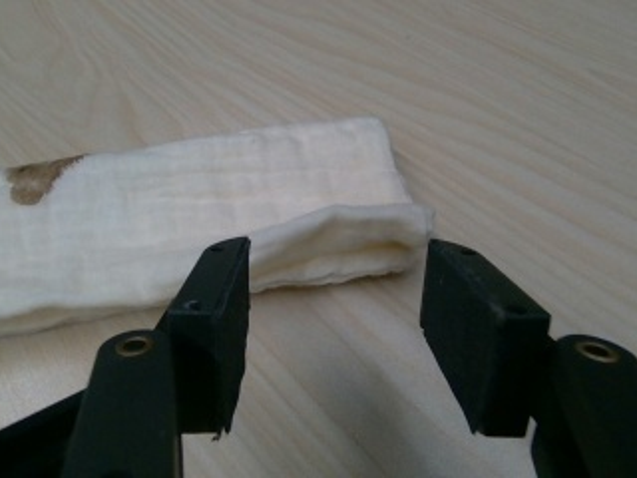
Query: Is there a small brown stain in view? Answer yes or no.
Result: Yes
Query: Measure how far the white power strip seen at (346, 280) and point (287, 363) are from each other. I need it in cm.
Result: The camera can't see the white power strip from here.
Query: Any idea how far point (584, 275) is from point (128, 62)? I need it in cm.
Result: 22.5 cm
